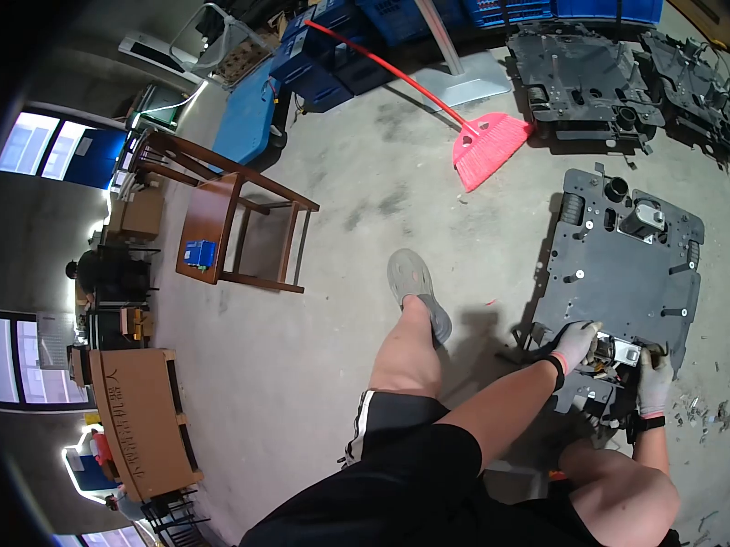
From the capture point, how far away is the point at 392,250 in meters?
0.904

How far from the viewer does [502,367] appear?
2.232ft

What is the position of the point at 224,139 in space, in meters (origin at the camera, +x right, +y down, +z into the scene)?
(-0.773, -0.716, 1.243)

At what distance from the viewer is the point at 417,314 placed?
0.645 metres

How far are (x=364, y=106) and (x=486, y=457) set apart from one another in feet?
4.014

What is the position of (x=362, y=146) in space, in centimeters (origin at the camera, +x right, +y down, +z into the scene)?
(-2.1, -49.9, 102.6)

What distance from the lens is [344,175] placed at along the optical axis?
1.054 meters

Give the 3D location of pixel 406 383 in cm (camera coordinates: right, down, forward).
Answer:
(5.5, 15.4, 36.7)

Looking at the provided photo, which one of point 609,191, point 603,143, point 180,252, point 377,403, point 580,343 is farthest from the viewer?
point 180,252

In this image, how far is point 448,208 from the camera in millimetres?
823

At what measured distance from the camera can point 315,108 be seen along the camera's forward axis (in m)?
1.133

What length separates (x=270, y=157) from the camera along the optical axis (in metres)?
1.272

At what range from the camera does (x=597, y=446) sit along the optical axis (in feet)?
1.405

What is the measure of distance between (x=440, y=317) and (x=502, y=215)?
1.145 feet

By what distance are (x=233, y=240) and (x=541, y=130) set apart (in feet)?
4.805

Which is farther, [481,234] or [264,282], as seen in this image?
[264,282]

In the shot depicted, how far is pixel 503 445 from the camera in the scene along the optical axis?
283 millimetres

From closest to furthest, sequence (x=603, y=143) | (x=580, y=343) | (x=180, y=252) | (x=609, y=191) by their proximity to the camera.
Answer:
(x=580, y=343), (x=609, y=191), (x=603, y=143), (x=180, y=252)

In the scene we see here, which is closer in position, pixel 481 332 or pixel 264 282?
pixel 481 332

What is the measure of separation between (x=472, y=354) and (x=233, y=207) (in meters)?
0.825

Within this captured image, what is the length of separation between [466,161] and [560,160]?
29.7 cm

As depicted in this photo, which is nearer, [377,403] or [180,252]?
[377,403]

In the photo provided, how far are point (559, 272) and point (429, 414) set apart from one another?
0.417 metres
